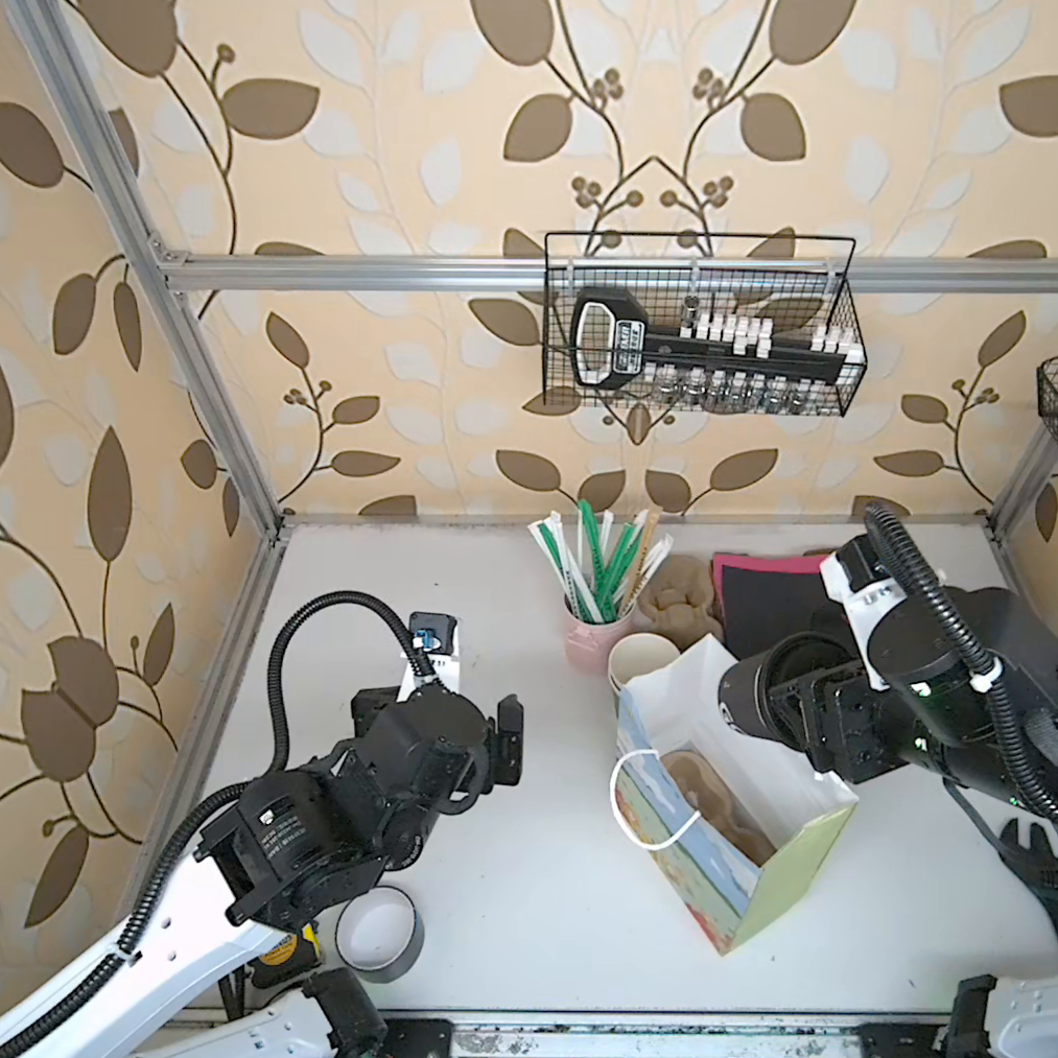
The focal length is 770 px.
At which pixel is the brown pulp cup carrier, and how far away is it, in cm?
(706, 790), 90.6 cm
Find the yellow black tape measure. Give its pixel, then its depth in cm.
(286, 958), 79.5 cm
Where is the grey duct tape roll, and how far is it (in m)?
(379, 933), 0.841 m
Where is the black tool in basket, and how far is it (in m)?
(611, 342), 0.857 m
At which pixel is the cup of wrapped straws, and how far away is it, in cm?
(598, 566), 99.1 cm
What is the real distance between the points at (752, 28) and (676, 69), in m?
0.080
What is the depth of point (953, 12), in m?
0.745
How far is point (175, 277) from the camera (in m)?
0.937
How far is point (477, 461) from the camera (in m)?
1.174
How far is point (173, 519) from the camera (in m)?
0.990
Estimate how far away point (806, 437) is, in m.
1.141
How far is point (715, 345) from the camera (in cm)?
83.9
